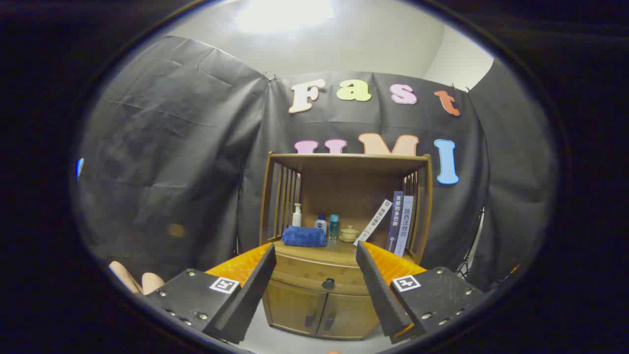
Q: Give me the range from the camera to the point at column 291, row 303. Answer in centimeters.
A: Approximately 43.6 cm.
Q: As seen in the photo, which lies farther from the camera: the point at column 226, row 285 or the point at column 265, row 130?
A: The point at column 265, row 130.
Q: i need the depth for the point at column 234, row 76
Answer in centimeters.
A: Approximately 78.4 cm.
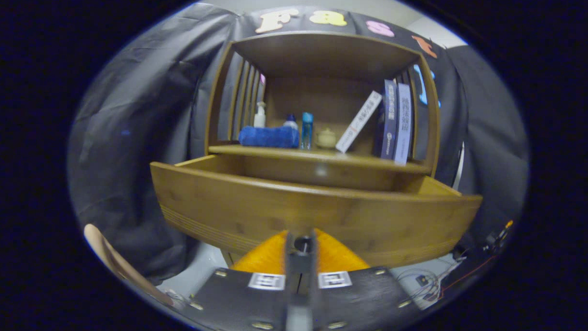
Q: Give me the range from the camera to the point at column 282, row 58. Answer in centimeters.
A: Approximately 43.1 cm.
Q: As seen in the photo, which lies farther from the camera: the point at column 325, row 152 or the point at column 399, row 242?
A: The point at column 325, row 152.
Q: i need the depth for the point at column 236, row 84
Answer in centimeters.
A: Approximately 41.6 cm.
